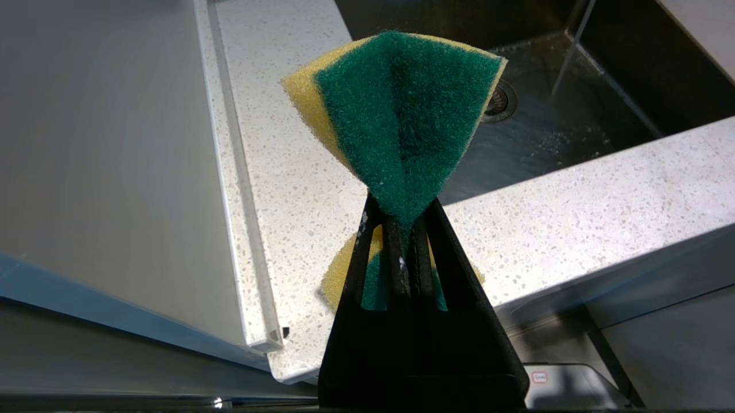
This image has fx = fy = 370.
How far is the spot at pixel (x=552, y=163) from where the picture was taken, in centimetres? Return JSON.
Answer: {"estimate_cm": 63.8}
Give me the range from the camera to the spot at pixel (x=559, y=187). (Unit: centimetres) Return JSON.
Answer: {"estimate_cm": 35.3}
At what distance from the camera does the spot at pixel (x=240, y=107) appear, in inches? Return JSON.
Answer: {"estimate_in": 16.6}
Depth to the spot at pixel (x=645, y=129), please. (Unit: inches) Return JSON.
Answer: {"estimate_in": 25.2}
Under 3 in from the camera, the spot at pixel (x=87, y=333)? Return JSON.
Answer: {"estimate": false}
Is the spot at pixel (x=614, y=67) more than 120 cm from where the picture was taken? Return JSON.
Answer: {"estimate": false}
